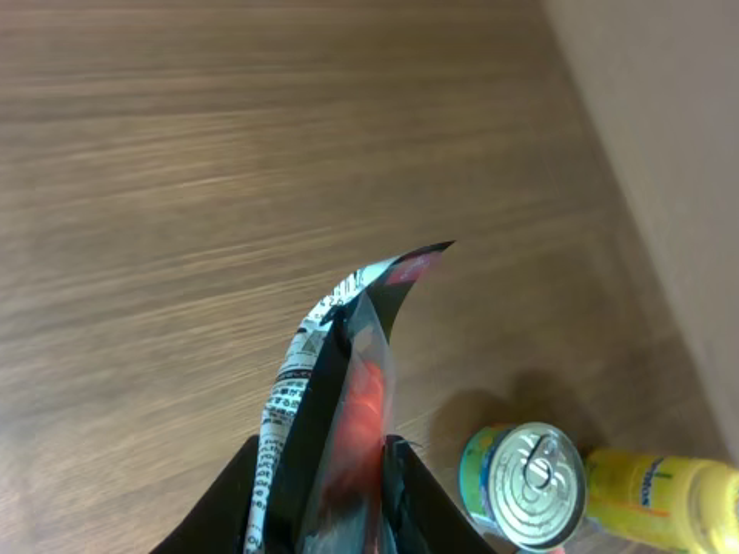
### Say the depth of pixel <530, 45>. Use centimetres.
44.5

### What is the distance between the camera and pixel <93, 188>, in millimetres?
274

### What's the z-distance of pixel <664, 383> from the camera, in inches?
16.4

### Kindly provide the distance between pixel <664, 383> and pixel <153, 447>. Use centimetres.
38.5

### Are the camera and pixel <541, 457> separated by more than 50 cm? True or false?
False

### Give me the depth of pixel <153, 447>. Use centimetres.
25.9

